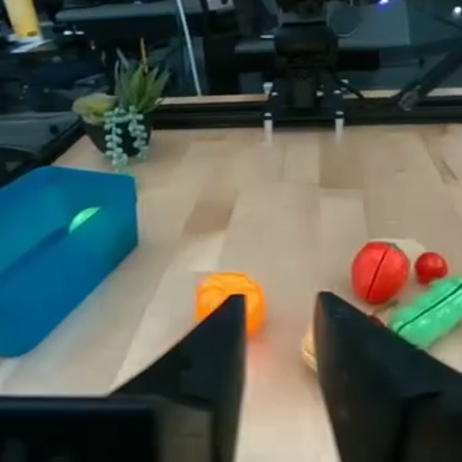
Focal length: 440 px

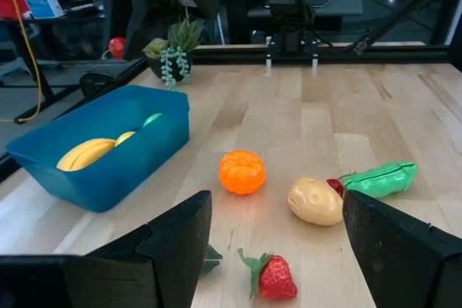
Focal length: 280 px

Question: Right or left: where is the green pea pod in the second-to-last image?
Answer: right

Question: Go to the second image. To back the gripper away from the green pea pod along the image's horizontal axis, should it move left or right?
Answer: left

